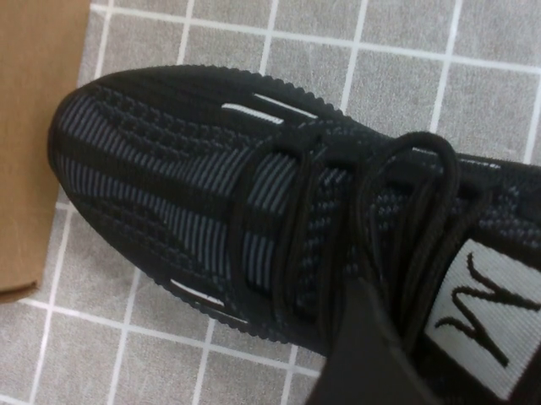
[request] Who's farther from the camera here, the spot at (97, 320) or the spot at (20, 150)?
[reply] the spot at (97, 320)
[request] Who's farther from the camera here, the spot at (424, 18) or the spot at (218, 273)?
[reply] the spot at (424, 18)
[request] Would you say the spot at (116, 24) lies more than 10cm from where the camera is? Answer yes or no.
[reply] yes
